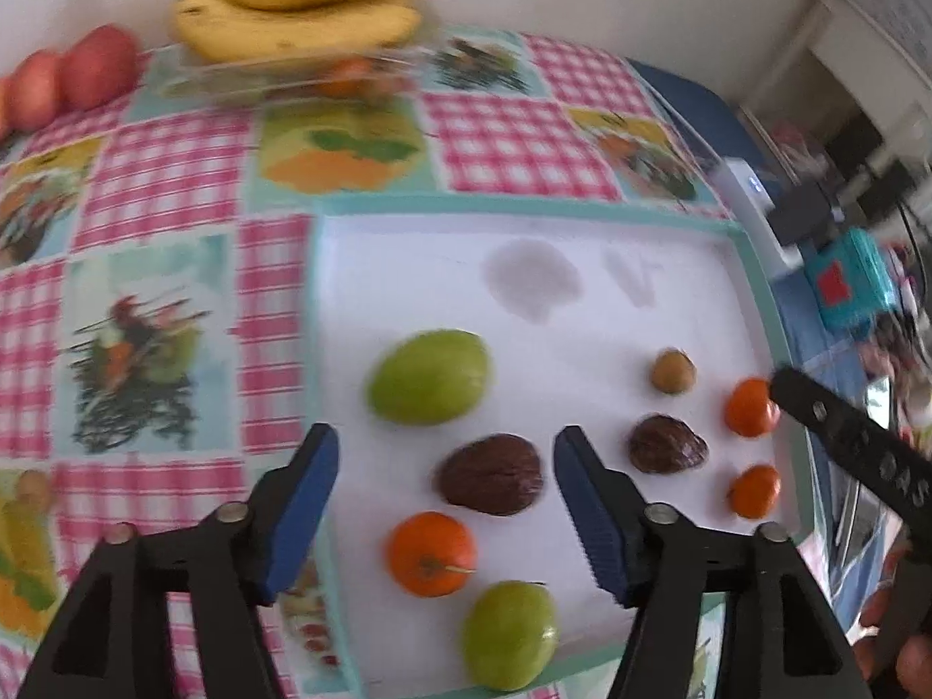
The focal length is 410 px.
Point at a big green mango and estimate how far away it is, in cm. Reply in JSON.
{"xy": [429, 376], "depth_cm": 15.5}
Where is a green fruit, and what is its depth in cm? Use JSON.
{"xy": [509, 635], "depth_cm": 12.1}
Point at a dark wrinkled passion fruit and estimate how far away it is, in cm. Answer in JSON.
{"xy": [489, 484], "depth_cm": 15.2}
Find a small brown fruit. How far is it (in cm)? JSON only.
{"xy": [672, 371], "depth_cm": 19.2}
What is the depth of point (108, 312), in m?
0.172
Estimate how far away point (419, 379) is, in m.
0.154
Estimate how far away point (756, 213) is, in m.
0.276
